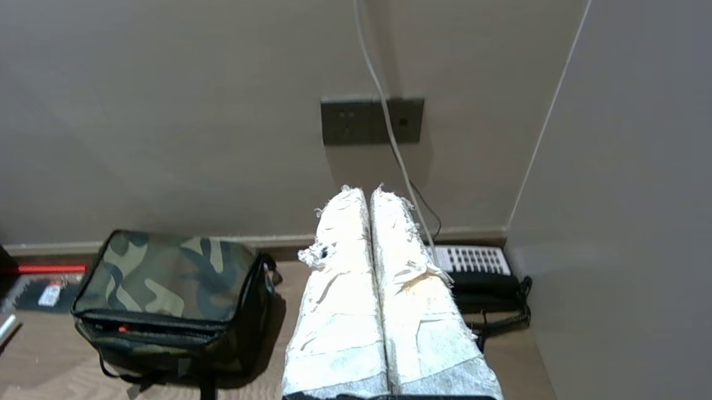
**Question:** Could you tell me whether the bag at (170, 284) would fit into a gap 25cm wide? Write 1 for yes and 0 for no.
**Answer:** 0

**Question:** From where this photo was taken, how far away is the bag at (170, 284), in cm? Digits only.
**Answer:** 71.1

